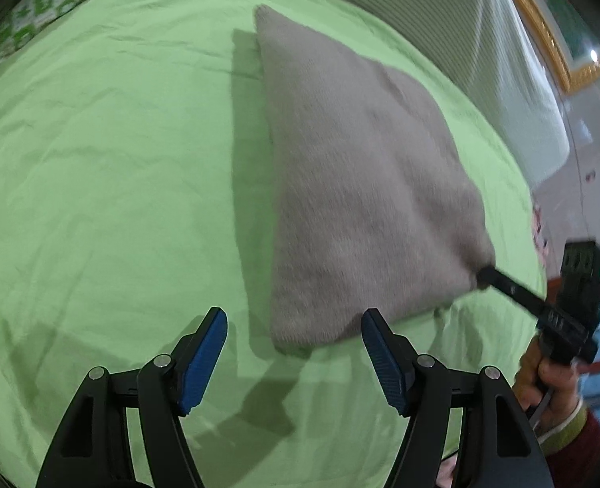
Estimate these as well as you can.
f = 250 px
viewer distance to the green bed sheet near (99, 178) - 114 millimeters.
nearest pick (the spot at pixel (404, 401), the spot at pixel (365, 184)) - The spot at pixel (404, 401).
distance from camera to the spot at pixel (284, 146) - 136 millimeters.
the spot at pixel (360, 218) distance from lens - 135 millimeters.
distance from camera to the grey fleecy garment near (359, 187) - 135 millimeters.
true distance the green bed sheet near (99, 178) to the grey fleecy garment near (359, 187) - 162 millimeters.
